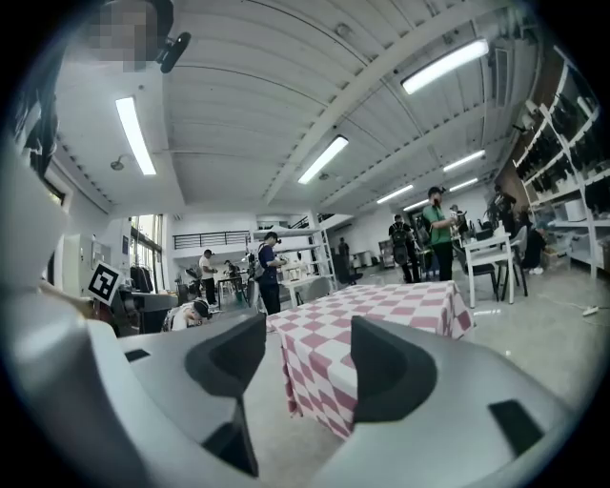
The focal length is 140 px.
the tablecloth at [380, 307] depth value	54cm
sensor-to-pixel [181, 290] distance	527cm
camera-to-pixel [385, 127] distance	188cm
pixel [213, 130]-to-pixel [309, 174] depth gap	101cm
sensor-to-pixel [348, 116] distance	168cm
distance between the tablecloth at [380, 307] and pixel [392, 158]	353cm
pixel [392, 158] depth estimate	271cm
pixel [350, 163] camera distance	289cm
